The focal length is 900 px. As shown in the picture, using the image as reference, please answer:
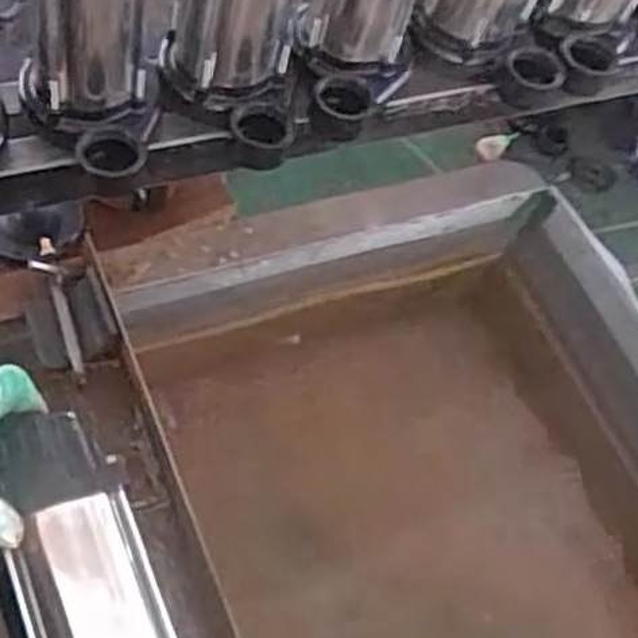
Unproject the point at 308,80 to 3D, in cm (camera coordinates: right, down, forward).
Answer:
(-1.1, -21.2, 80.3)

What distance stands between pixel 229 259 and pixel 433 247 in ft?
0.773

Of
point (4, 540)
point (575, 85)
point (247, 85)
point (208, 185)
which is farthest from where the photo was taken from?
point (208, 185)

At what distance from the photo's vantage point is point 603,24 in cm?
89.7

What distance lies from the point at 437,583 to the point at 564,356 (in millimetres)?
247

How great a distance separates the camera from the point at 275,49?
0.768 meters

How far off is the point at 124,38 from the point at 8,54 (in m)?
0.113

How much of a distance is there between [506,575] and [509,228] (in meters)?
0.323

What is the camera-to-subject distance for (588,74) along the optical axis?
86.9 cm

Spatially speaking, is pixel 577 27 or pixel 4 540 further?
pixel 577 27

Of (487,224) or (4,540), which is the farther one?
(487,224)

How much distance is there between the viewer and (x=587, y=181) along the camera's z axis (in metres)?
1.892

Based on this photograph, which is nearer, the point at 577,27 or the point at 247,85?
the point at 247,85

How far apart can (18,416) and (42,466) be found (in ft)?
0.111

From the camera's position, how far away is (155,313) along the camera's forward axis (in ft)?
2.441

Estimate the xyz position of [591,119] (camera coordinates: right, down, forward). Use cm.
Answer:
(54.7, -40.8, 192.3)

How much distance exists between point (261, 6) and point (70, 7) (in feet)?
0.512

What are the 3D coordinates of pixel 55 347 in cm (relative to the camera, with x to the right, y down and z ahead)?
(-19.8, 2.1, 66.1)

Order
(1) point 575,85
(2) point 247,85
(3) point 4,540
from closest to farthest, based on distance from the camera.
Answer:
(3) point 4,540 → (2) point 247,85 → (1) point 575,85

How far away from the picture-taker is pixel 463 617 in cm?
82.4

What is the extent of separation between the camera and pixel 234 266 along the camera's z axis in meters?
0.737

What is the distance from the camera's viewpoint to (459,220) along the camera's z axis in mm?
826

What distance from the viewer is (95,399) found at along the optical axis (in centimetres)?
63.2
